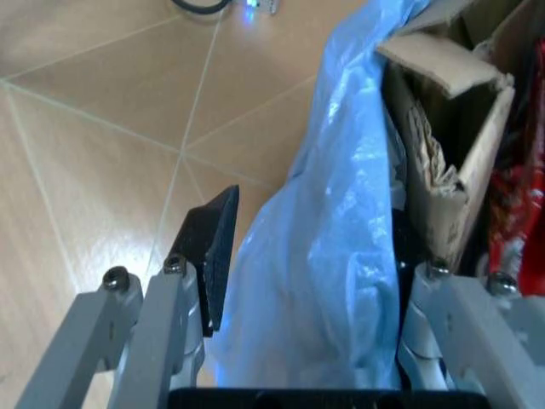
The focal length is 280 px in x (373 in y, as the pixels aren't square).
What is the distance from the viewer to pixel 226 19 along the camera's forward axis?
0.39m

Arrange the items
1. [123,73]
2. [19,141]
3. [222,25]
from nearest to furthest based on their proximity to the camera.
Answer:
[19,141]
[123,73]
[222,25]

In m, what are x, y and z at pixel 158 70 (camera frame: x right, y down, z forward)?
(-0.138, -0.128, 0.344)

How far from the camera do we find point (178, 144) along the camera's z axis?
12.95 inches

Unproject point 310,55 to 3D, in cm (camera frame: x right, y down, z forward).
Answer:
(6.2, -16.9, 41.0)

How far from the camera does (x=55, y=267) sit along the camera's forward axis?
26.9cm

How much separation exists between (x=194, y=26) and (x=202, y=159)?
146 mm

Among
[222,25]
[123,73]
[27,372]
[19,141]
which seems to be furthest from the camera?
[222,25]

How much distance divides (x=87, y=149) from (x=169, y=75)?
4.55 inches

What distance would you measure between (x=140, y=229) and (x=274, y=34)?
0.902 ft

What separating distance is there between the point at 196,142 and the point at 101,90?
0.383 feet

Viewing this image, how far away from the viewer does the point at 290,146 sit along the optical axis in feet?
1.20

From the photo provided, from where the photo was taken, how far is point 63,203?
0.28 meters

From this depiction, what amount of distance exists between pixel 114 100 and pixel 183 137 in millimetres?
84

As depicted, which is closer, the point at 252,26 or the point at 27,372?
the point at 27,372

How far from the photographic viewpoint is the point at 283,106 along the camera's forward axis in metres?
0.38

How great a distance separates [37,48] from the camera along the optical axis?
31.2 cm

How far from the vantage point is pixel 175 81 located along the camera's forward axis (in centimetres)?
34.6

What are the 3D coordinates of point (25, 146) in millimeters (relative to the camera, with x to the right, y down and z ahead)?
(-255, -47, 286)

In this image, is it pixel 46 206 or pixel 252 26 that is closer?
pixel 46 206

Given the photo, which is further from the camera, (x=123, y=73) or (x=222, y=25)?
(x=222, y=25)

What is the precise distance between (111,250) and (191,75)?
0.19m

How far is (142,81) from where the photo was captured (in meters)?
0.34
